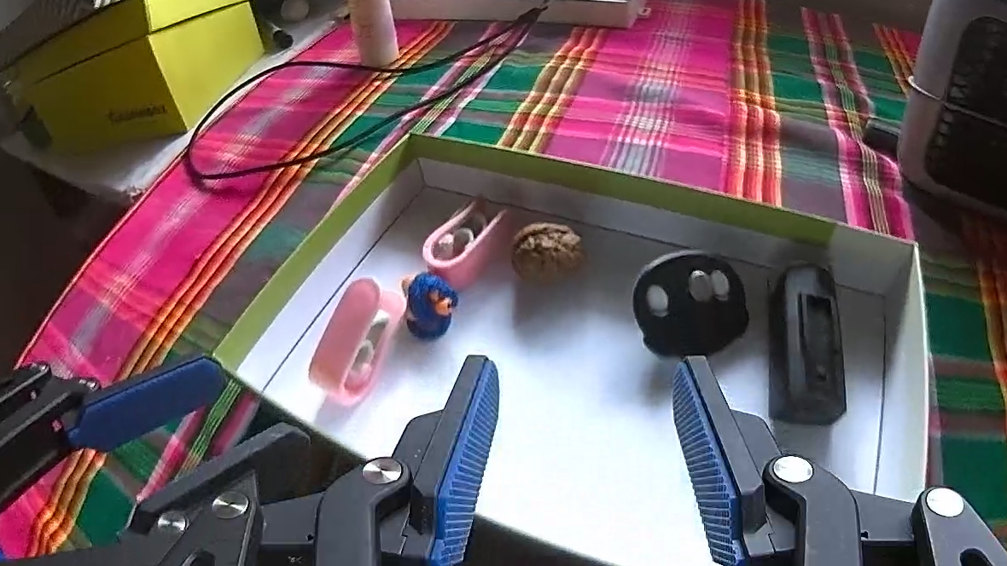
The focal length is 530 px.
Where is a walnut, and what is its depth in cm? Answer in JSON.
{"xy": [549, 249], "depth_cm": 20.5}
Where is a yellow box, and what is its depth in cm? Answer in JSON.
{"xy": [155, 83], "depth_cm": 31.2}
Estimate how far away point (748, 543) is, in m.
0.07
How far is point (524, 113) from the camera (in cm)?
31.2
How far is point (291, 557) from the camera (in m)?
0.06
